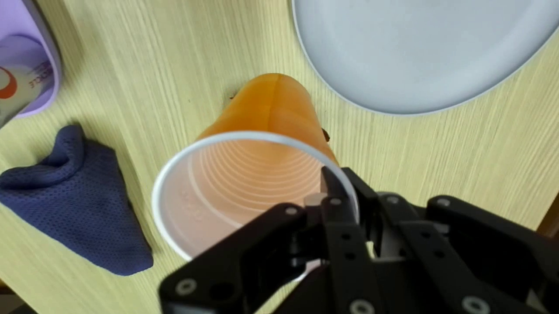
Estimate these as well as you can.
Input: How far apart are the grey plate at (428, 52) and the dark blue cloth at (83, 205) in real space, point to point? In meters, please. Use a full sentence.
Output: The actual distance between the grey plate at (428, 52) and the dark blue cloth at (83, 205) is close to 0.428 meters.
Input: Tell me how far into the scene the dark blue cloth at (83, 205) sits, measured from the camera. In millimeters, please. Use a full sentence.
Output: The z-distance from the camera to the dark blue cloth at (83, 205) is 388 millimeters.
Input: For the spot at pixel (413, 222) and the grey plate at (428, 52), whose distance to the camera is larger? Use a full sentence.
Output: Ranking the spot at pixel (413, 222) and the grey plate at (428, 52) by depth, the farther comes out as the grey plate at (428, 52).
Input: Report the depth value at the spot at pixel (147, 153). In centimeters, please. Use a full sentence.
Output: From the lens, the spot at pixel (147, 153) is about 40.6 centimeters away.
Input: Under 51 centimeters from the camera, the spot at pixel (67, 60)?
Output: Yes.
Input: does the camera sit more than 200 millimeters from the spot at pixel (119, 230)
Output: Yes.
